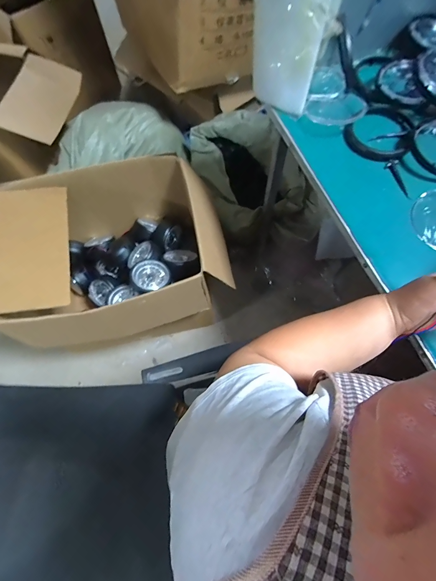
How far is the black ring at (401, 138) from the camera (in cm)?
58.3
